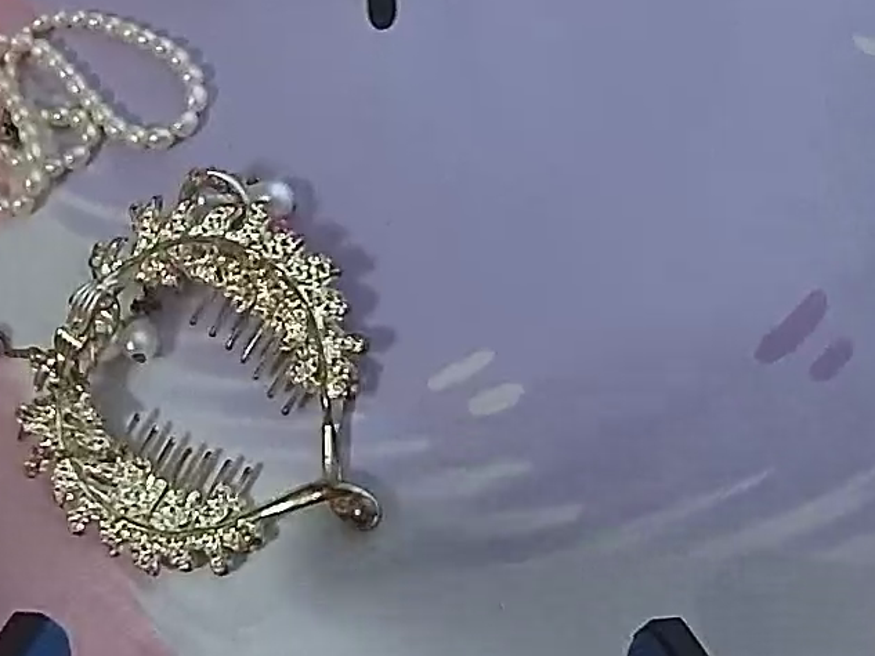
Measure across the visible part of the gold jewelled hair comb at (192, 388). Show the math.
True size ≈ 6.6 cm
Opposite edges: (115, 239), (268, 535)
Apparent size = √((268 - 115)² + (535 - 239)²) = 333 px
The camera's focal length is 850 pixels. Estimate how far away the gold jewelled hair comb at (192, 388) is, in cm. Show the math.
Distance = focal length × true size / apparent size = 850 × 6.6 / 333 = 16.8 cm
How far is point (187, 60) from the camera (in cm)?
17.7
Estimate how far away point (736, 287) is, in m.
0.140
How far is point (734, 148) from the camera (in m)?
0.143
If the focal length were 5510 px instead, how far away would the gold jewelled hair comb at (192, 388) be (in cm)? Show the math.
Distance = focal length × true size / apparent size = 5510 × 6.6 / 333 = 109.2 cm
